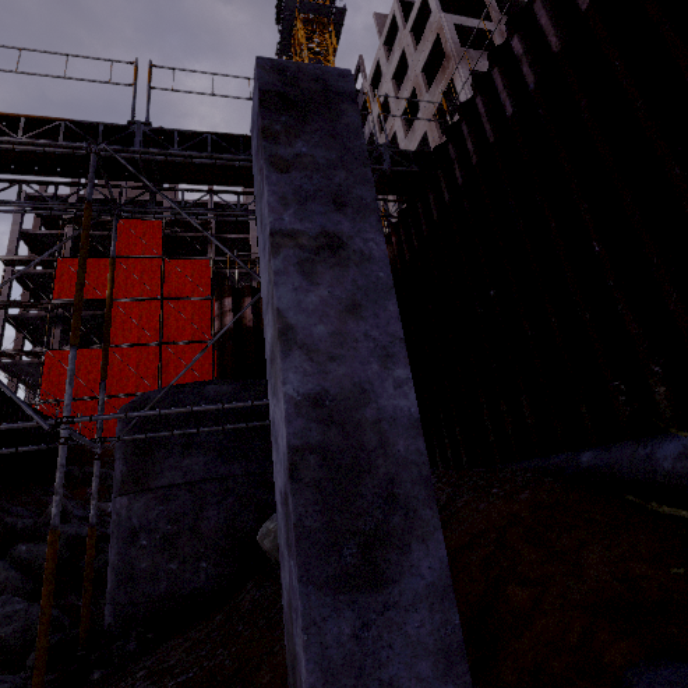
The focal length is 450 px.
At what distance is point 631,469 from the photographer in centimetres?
369

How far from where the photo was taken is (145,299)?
37.9 meters

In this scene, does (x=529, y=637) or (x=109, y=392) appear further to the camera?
(x=109, y=392)

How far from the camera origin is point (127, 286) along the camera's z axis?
37.9 meters

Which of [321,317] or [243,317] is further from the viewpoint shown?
[243,317]

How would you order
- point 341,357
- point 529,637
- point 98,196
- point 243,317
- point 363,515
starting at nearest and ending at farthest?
point 363,515
point 341,357
point 529,637
point 243,317
point 98,196

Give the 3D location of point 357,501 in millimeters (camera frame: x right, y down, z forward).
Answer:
(61, 630, 1874)

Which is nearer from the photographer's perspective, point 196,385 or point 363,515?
point 363,515

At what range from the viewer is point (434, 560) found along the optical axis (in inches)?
73.6

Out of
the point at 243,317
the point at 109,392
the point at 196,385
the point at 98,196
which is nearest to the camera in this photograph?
the point at 196,385

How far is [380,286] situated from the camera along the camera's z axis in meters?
2.24

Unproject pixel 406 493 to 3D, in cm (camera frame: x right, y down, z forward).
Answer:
(27, 62, 193)

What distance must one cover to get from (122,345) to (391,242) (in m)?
31.8

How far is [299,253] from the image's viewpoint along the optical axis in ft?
7.20

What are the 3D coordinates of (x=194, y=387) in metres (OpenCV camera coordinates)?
(-2.49, 0.69, 7.72)

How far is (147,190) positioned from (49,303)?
1370 inches

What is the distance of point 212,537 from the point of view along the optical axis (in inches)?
278

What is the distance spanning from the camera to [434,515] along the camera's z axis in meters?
1.93

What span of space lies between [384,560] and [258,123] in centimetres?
233

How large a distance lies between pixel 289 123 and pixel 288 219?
66cm

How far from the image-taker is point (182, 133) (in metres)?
6.91

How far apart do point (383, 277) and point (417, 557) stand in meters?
1.27

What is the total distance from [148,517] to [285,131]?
664cm
